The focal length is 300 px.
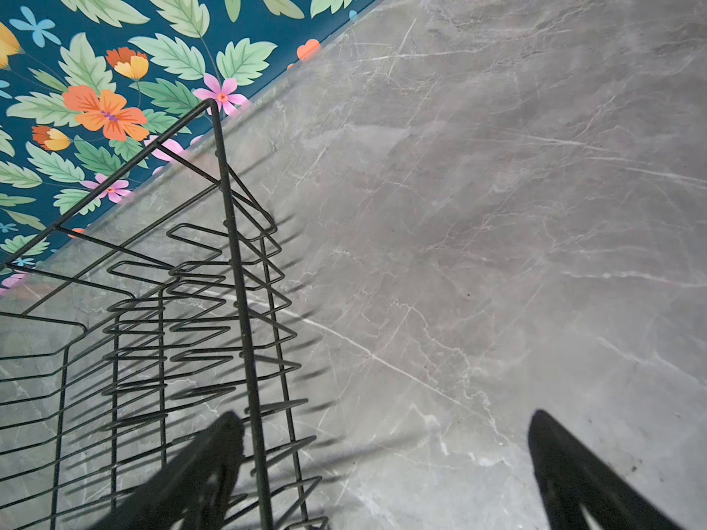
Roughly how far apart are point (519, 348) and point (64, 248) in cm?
74.1

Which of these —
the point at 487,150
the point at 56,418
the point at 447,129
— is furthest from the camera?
the point at 56,418

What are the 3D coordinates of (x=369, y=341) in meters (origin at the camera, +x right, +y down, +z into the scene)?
(0.016, 0.060, 0.251)

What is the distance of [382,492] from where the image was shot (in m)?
0.223

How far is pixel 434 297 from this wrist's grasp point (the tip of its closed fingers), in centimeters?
14.9

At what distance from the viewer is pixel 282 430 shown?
0.273m

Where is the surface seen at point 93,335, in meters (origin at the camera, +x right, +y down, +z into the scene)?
(-0.352, 0.089, 0.450)

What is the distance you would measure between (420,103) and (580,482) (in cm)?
28.3

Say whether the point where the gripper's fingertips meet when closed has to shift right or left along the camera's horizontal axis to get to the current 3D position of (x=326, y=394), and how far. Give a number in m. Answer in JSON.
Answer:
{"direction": "left", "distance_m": 0.030}

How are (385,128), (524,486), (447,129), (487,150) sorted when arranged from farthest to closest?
(385,128) > (447,129) > (487,150) > (524,486)

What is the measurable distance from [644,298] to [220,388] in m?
0.354

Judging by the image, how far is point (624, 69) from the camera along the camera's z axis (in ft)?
0.644

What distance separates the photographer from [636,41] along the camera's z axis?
196 mm

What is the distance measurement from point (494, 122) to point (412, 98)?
3.29 inches

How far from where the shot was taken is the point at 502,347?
0.662 ft

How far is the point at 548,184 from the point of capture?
207 millimetres

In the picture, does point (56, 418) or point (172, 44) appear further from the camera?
point (56, 418)

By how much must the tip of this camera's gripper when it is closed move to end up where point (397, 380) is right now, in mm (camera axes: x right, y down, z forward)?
(27, 37, 138)

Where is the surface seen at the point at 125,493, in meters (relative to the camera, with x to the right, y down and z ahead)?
(-0.232, 0.219, 0.339)

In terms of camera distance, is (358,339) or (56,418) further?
(56,418)

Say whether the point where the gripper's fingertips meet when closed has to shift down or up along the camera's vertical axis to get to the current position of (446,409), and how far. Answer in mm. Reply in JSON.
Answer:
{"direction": "down", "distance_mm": 50}

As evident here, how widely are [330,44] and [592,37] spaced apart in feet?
0.862

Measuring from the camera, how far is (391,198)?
26.8 cm

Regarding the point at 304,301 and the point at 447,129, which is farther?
the point at 304,301

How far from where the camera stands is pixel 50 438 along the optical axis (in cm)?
44.5

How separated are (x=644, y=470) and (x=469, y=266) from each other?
0.148 m

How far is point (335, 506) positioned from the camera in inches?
9.37
